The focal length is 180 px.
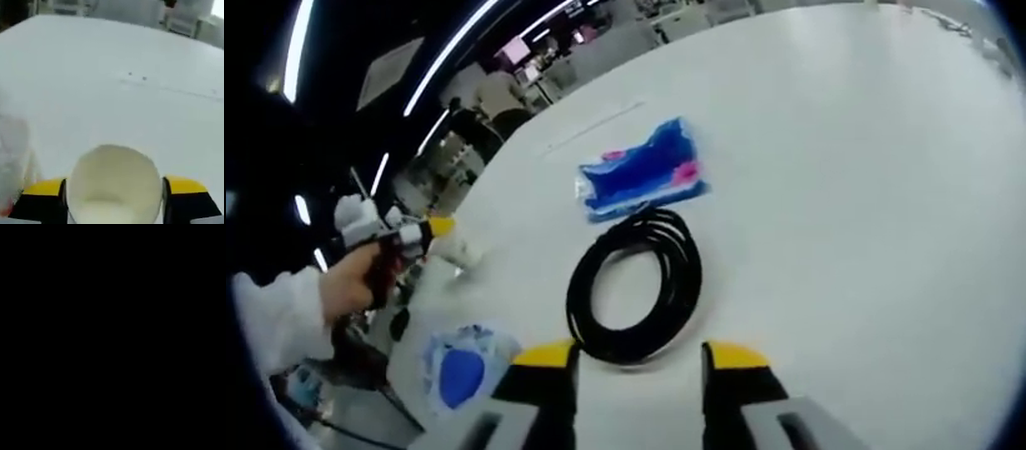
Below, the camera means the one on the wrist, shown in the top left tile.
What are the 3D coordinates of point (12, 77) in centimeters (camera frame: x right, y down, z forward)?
(-20.8, -7.0, 32.0)

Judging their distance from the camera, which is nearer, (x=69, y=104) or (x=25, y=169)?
(x=25, y=169)

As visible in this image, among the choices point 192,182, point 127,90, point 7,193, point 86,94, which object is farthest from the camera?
point 127,90

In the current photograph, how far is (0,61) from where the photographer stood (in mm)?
364

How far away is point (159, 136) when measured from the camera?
0.865 ft

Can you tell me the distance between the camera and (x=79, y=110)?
27.9cm

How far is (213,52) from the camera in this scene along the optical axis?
29.20 inches

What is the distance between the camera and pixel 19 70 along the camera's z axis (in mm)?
346

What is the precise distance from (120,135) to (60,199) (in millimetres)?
174

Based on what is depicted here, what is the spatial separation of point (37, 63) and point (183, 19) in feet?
9.75

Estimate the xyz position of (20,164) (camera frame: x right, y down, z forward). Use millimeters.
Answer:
(-48, 28, 81)

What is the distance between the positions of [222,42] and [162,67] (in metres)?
2.98

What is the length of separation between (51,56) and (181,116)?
13.06 inches

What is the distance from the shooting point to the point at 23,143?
8.7cm

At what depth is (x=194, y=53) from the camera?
0.64 metres

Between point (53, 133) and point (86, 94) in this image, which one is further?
point (86, 94)

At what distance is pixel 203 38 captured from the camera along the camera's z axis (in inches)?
103.47

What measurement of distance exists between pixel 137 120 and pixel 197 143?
0.11 metres

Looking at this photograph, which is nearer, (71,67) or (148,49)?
(71,67)

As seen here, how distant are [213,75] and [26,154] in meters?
0.58

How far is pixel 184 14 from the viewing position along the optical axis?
2499 mm

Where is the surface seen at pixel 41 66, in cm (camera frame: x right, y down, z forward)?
(-16.1, -10.2, 36.9)

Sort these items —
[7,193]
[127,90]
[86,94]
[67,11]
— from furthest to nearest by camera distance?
[67,11] → [127,90] → [86,94] → [7,193]
